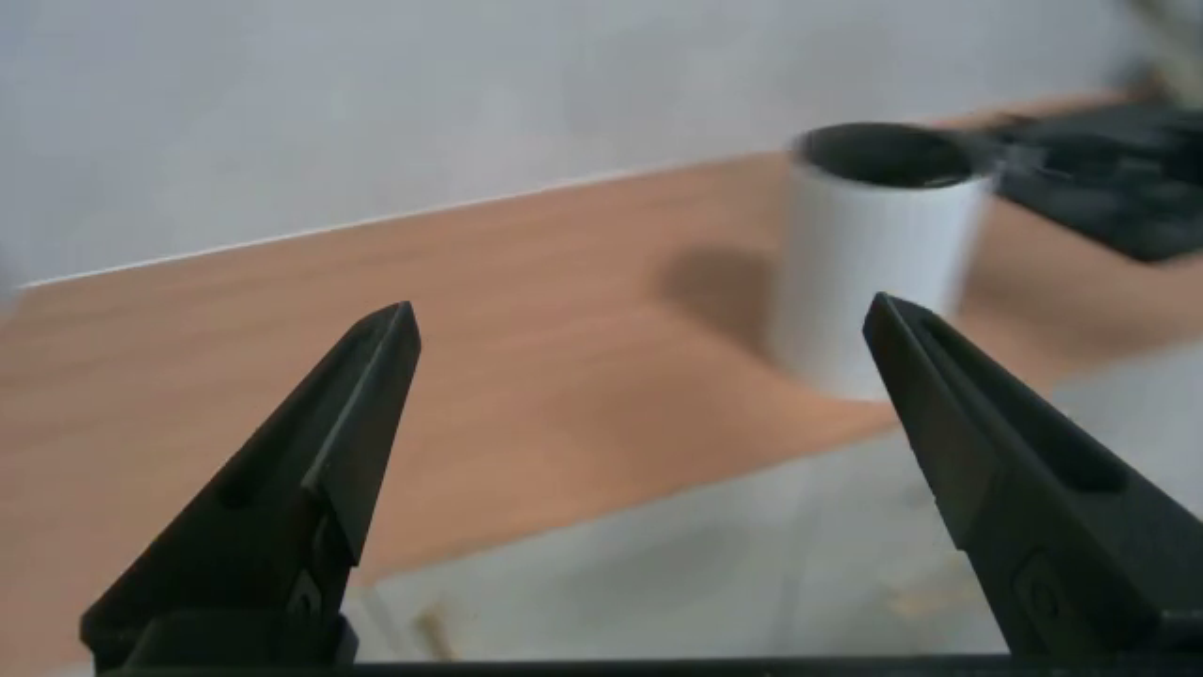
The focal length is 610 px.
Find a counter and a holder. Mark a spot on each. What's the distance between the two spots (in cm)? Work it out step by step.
Counter: at (470, 377), depth ≈ 60.2 cm
Holder: at (874, 254), depth ≈ 46.3 cm
Difference across the image ≈ 35.3 cm
Depth difference = 60.2 - 46.3 = 13.9 cm
Total distance = √(difference across the image² + depth difference²) = √(35.3² + 13.9²) = 37.9 cm
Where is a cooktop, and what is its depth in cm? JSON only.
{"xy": [1119, 170], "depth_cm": 93.7}
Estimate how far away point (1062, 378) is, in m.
0.568
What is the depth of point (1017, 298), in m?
0.679
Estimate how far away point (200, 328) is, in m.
0.696
